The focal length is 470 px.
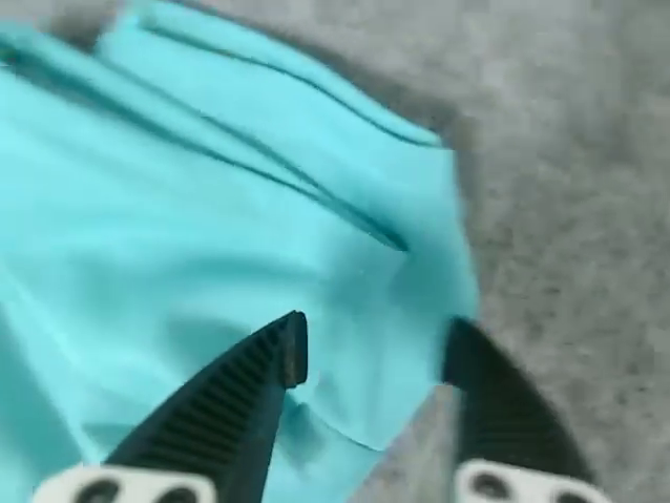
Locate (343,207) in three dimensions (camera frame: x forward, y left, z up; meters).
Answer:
(0.131, -0.002, 0.012)

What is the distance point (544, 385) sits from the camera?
0.159m

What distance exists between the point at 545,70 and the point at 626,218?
0.170ft

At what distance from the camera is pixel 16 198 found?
12.6 centimetres

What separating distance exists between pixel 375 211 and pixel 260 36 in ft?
0.178

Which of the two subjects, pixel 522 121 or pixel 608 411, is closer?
pixel 522 121

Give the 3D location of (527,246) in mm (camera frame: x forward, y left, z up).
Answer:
(144, -59, 2)

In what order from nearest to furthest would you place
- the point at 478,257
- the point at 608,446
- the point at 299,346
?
1. the point at 299,346
2. the point at 478,257
3. the point at 608,446

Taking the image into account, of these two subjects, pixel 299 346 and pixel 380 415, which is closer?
pixel 299 346

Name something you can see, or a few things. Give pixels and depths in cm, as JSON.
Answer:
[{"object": "teal shirt", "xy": [209, 189], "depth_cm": 12.7}]

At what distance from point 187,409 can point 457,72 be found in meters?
0.106

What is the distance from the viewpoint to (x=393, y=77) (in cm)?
12.7

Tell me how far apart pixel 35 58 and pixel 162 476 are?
10.7 centimetres

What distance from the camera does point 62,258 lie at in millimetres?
132

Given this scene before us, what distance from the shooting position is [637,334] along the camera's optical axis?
0.154 metres

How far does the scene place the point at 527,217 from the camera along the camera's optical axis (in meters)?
0.141

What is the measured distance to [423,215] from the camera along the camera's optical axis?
131mm

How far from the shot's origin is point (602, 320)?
0.152 meters
